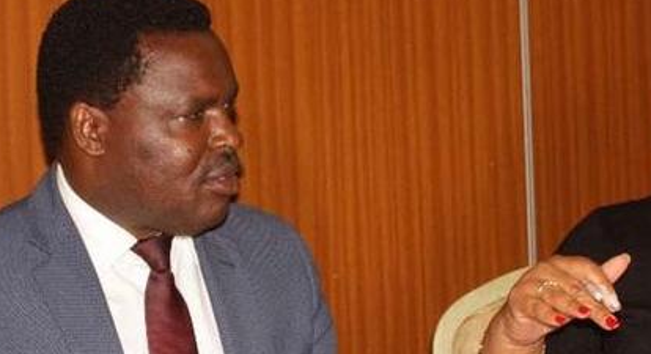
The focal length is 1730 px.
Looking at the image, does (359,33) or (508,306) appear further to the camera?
(359,33)

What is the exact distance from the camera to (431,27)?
4.29 m

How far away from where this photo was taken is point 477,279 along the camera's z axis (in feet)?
14.6

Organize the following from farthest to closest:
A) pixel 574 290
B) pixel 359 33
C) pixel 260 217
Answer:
pixel 359 33 > pixel 260 217 > pixel 574 290

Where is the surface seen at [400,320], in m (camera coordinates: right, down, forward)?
(0.18, 0.35, 4.27)

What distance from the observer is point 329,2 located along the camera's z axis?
13.4ft

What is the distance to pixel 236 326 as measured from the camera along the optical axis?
3.30 meters

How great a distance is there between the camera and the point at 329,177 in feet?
13.4

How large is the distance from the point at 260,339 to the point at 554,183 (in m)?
1.53

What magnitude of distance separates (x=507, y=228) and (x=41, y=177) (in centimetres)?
139

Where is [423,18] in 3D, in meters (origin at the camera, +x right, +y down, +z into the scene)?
(0.24, -0.39, 4.28)

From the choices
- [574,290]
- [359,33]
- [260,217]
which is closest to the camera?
[574,290]

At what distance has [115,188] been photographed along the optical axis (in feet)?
10.7

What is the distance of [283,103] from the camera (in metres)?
3.99

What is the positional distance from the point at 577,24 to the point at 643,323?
1410 mm

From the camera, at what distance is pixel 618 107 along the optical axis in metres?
4.75

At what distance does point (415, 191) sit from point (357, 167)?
20cm

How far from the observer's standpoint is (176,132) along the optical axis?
10.7ft

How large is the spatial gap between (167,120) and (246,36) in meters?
0.71

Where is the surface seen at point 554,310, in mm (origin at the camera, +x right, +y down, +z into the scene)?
(386, 226, 2944)

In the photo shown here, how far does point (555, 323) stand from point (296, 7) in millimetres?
1310

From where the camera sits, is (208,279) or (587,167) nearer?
(208,279)

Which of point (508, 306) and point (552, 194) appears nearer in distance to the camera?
point (508, 306)
